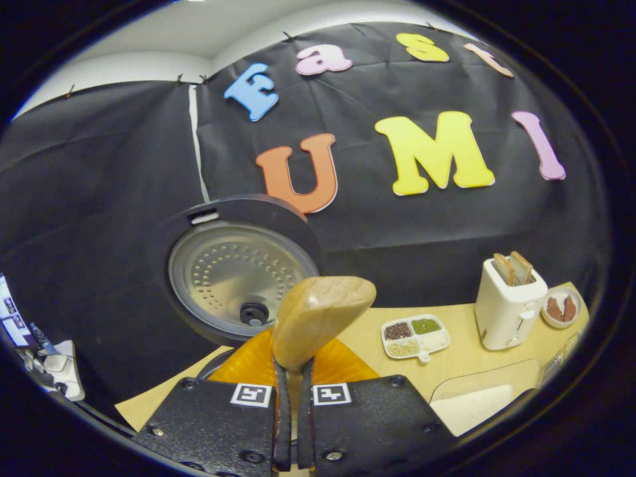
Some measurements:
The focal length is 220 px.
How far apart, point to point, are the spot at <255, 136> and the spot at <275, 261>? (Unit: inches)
It comes to 26.9 inches.

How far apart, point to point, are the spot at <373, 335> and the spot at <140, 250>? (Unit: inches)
It comes to 39.1 inches.

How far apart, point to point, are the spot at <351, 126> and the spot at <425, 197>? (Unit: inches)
It comes to 14.3 inches.

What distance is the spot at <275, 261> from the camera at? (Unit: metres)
The spot at <275, 261> sits about 0.238 metres away.

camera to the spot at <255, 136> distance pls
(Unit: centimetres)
Estimated at 69.9 centimetres.

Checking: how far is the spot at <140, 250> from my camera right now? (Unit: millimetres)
Roughly 710 millimetres.

